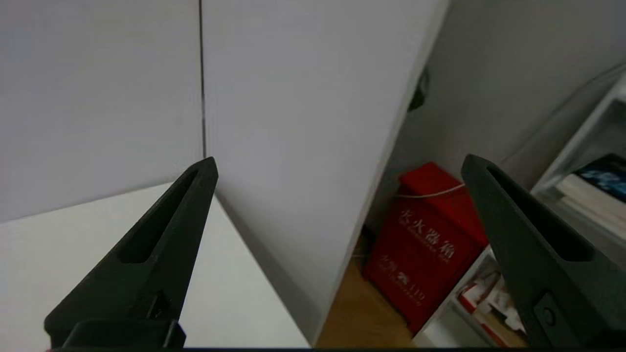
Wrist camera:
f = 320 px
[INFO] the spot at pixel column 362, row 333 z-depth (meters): 1.18
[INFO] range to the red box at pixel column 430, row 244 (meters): 1.05
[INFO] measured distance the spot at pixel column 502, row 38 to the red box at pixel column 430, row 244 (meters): 0.65
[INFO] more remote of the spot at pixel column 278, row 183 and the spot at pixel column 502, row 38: spot at pixel column 502, row 38
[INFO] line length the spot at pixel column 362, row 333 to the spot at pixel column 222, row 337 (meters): 0.85
